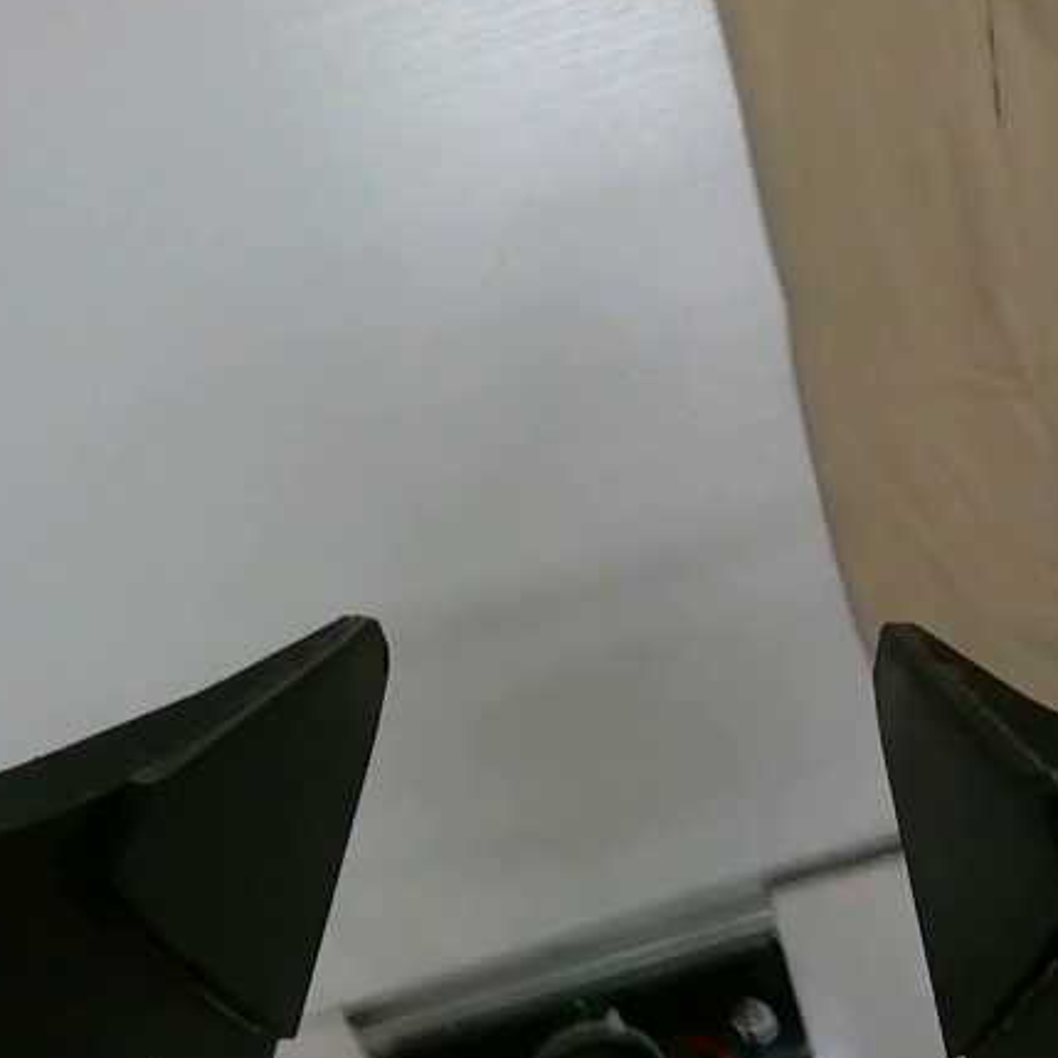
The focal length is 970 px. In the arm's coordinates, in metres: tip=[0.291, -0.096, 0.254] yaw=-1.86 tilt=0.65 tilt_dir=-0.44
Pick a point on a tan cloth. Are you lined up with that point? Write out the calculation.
Tan cloth: pixel (1032, 139)
Spot straight below the gripper: (583, 423)
Error right in the image ≈ 0.173 m
Error up in the image ≈ 0.108 m
Image right, in the arm's axes = (cos(yaw), sin(yaw)) = (cos(-1.86), sin(-1.86)) = (-0.285, -0.958)
Image up, in the arm's axes = (-sin(yaw), cos(yaw)) = (0.958, -0.285)
Move = error right × image right + error up × image up = 0.173 × (-0.285, -0.958) + 0.108 × (0.958, -0.285) = (0.054, -0.197) m
Target = tip + move = (0.291, -0.096) + (0.054, -0.197) = (0.345, -0.293) m
Distance to move = √(0.054² + (-0.197)²) = 0.204 m
Lined up (within 0.02 m)? 0.204 ≥ 0.02, so no
